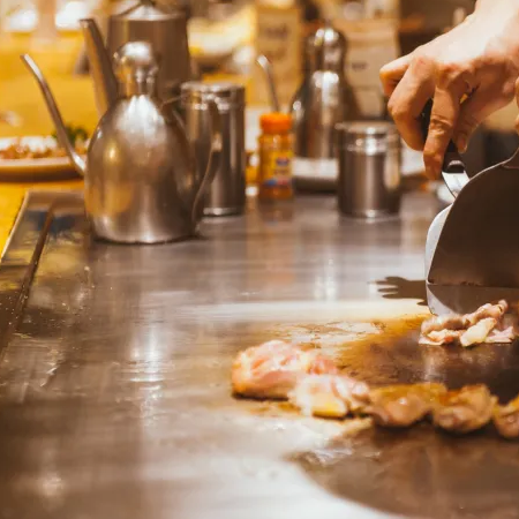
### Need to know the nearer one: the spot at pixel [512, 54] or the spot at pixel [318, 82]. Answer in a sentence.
Depth-wise, of the spot at pixel [512, 54] and the spot at pixel [318, 82], the nearer is the spot at pixel [512, 54].

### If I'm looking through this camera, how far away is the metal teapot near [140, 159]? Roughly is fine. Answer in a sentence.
Measured from the camera, the metal teapot near [140, 159] is 1.6 meters away.

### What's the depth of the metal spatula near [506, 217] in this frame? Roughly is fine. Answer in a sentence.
The camera's distance to the metal spatula near [506, 217] comes out to 1.4 meters.

